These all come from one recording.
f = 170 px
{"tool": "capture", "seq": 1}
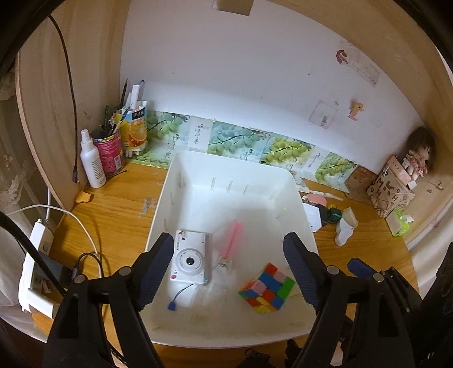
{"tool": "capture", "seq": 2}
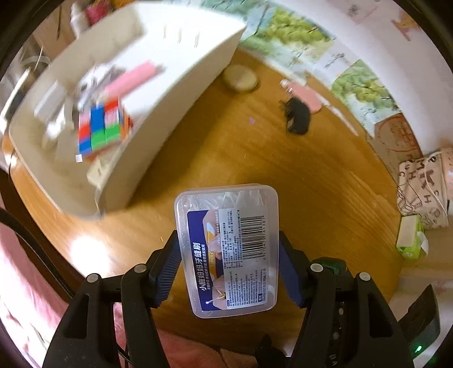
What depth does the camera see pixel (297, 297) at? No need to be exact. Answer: Estimated at 7 cm.
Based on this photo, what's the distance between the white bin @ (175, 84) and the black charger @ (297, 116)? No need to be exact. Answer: Close to 18 cm.
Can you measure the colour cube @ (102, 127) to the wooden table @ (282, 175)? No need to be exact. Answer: 23 cm or so.
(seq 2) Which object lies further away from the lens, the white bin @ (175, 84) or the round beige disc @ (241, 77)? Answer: The round beige disc is the farther one.
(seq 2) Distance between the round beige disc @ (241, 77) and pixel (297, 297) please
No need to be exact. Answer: That's roughly 27 cm.
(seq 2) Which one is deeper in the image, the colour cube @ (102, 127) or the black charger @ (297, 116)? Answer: The black charger is more distant.
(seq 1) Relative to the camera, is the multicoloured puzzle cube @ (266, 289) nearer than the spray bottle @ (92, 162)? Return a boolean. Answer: True
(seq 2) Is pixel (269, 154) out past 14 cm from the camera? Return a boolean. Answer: True
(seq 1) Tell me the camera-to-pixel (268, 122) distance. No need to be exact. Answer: Looks like 42 cm.
